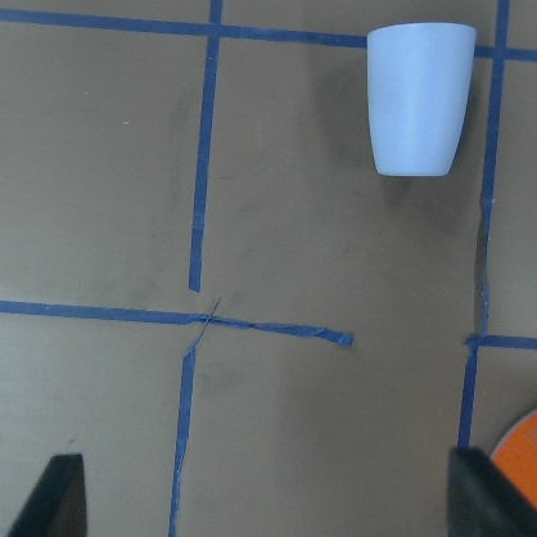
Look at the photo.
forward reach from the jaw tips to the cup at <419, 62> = 0.284 metres
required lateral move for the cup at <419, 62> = Right
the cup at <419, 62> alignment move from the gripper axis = 0.129 metres to the right; 0.163 metres up
